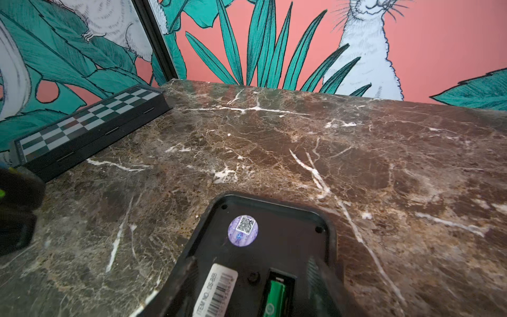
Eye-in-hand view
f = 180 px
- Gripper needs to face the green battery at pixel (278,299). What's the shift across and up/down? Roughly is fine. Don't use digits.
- Right: two centimetres, then down: two centimetres
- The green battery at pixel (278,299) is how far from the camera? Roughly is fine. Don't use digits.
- Ten centimetres
